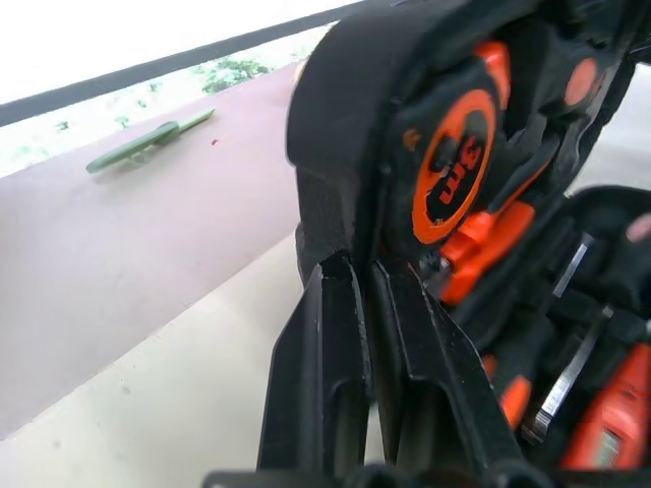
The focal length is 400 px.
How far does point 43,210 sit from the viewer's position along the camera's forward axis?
1.051 ft

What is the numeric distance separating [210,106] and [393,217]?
42.3 centimetres

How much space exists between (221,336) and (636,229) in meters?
0.23

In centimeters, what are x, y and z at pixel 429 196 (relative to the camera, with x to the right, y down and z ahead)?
(2.5, -1.2, 9.7)

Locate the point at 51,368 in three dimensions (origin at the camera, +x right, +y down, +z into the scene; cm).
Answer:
(-14.0, 6.3, 20.4)

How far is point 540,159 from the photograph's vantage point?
158mm

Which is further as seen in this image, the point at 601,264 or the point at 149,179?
the point at 149,179

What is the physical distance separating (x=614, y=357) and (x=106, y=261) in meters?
0.29

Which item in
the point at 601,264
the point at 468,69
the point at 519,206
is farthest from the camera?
the point at 601,264

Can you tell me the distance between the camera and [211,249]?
261 mm

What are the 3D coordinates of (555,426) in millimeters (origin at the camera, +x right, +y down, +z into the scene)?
(90, 71, 155)

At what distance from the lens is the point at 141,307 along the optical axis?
0.23 metres

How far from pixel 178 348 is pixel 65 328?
0.07 m

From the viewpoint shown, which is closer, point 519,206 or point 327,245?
point 327,245

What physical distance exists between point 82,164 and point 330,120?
14.77 inches

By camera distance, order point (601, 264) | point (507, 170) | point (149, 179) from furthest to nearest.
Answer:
point (149, 179)
point (601, 264)
point (507, 170)

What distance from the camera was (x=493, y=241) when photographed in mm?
170

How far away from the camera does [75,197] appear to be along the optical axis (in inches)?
13.05

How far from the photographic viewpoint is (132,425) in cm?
17.8

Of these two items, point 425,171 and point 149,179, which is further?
point 149,179

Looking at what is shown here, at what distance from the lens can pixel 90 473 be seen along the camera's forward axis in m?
0.16

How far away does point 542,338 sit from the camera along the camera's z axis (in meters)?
0.18
